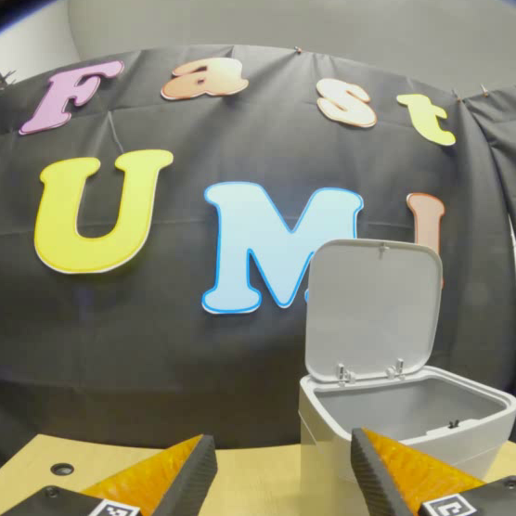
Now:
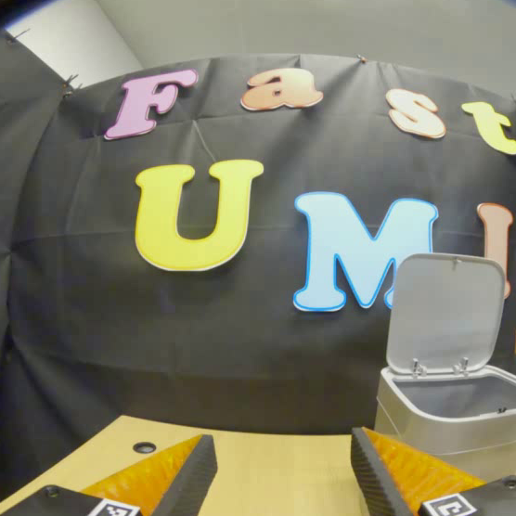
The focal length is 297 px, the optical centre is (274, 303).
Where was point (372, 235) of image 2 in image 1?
[290, 227]
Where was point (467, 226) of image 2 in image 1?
[395, 217]
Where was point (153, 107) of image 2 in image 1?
[72, 99]
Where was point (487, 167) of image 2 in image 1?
[419, 157]
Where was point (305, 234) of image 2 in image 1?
[215, 228]
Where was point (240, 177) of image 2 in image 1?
[147, 168]
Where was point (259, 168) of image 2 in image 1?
[168, 158]
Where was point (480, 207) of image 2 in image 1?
[409, 197]
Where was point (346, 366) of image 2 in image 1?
[264, 375]
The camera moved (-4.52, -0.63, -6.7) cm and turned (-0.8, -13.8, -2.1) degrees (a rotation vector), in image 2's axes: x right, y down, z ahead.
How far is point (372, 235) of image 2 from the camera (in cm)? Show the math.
In image 1: (290, 227)
Lens distortion: too large to triangulate
Depth by eye ≈ 67.5 cm
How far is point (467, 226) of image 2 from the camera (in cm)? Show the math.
In image 1: (395, 217)
Lens distortion: too large to triangulate
Depth by eye ≈ 63.9 cm
